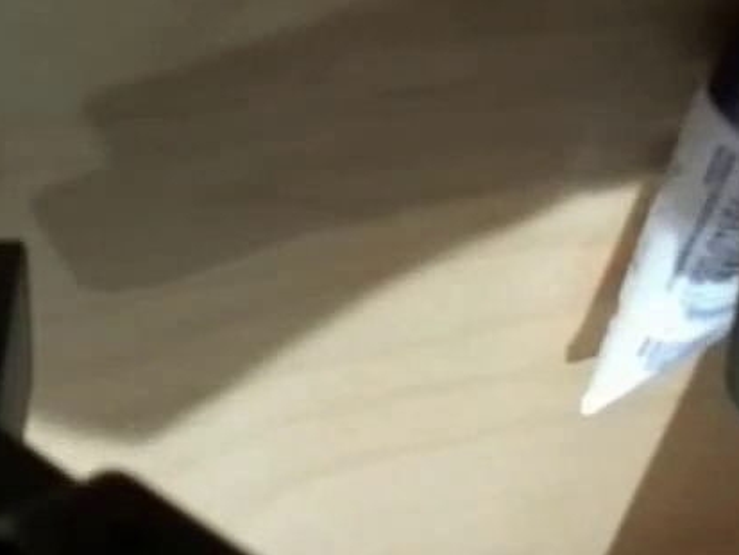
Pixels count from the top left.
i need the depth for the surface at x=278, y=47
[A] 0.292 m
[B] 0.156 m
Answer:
B
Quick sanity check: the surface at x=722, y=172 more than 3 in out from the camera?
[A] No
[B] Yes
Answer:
B
